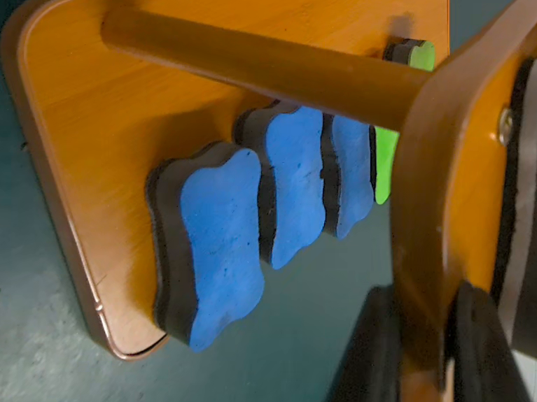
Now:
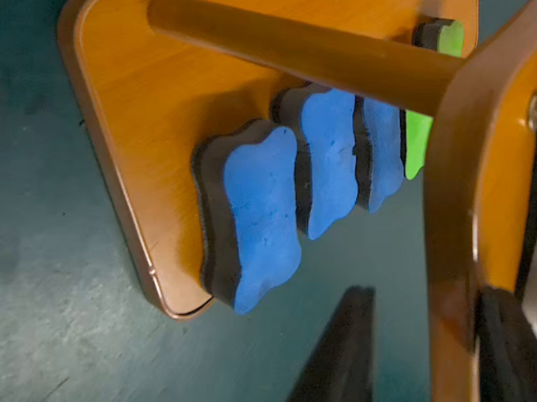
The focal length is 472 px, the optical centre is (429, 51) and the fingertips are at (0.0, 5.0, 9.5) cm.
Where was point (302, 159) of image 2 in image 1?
[266, 183]
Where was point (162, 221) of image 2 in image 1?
[112, 251]
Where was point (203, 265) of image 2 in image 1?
[156, 299]
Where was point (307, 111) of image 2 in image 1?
[272, 133]
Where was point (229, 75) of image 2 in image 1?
[189, 95]
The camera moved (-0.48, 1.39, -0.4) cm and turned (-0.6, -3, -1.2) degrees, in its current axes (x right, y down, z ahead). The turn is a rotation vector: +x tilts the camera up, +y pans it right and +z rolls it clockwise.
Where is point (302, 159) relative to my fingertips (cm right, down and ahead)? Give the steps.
In image 1: (266, 183)
Lens distortion: small, but non-square pixels can throw off triangulation
Estimated depth ≈ 21.6 cm
Right of the camera ≈ -5.9 cm
Down from the camera ≈ 4.6 cm
From the fingertips = (right, down, depth) − fingertips = (-5.9, 4.6, 21.6) − (0.0, 5.0, 9.5) = (-5.9, -0.4, 12.1) cm
Would the fingertips close on that exact spot? no
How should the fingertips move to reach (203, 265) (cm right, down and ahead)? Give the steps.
In image 1: (156, 299)
Lens distortion: small, but non-square pixels can throw off triangulation
Estimated depth ≈ 19.6 cm
Right of the camera ≈ -9.4 cm
Down from the camera ≈ 8.4 cm
From the fingertips = (right, down, depth) − fingertips = (-9.4, 8.4, 19.6) − (0.0, 5.0, 9.5) = (-9.4, 3.4, 10.1) cm
Would the fingertips close on that exact spot? no
